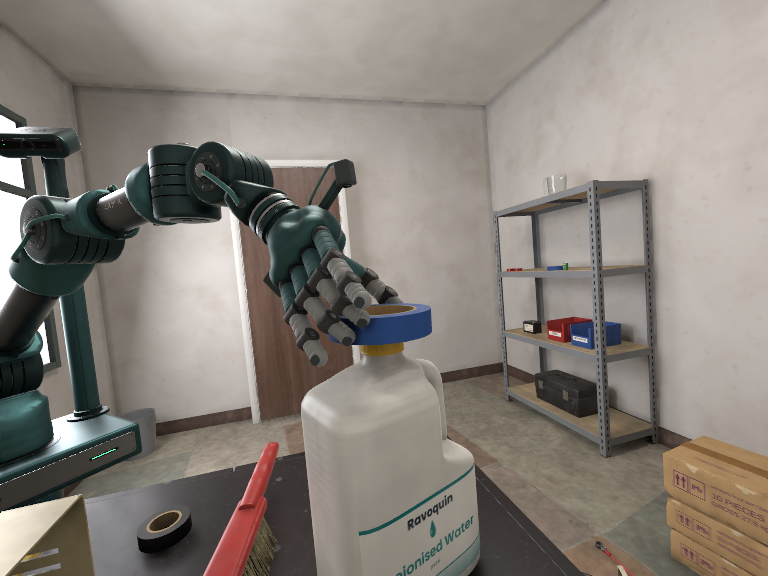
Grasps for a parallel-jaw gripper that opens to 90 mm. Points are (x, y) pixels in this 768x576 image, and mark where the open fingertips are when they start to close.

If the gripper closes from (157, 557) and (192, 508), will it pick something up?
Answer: Yes

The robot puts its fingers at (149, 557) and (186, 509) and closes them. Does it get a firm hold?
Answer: Yes

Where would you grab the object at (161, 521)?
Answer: [[128, 548], [200, 516]]

